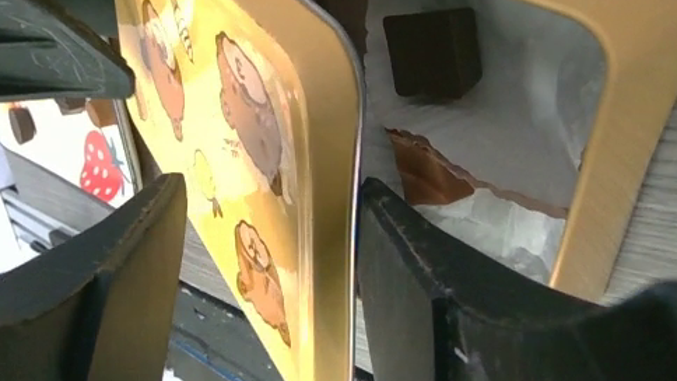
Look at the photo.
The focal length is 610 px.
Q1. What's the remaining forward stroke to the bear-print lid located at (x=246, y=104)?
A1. That'd be 1.1 centimetres.

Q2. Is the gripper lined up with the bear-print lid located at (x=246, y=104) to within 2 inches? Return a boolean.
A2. True

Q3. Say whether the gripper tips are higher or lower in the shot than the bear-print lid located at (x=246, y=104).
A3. The gripper tips are lower in the shot.

